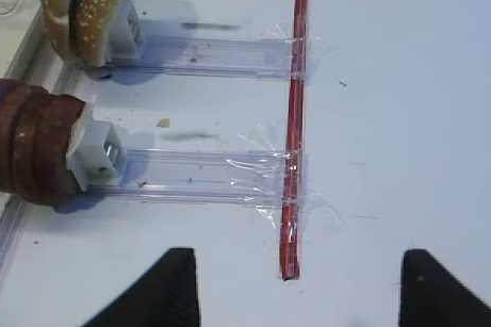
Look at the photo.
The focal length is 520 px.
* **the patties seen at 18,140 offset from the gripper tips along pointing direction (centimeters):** 15.6
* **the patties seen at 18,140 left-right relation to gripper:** left
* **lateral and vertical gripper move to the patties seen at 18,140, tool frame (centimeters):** left 14.8, down 3.2
